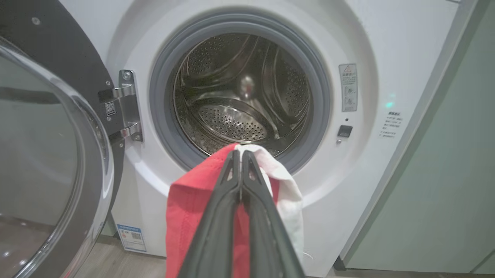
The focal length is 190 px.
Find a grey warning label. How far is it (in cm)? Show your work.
Pixel: (348, 70)
Endpoints: (347, 64), (350, 111)
Size in the image = √((350 − 347)² + (111 − 64)²) = 47 px
True size ≈ 8.1 cm
Distance = focal length × true size / size in the image = 190 × 8.1 / 47 = 32.7 cm
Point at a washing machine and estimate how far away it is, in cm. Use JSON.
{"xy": [160, 48], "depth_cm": 31.7}
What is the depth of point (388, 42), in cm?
27.2
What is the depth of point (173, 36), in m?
0.309
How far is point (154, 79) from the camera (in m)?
0.338
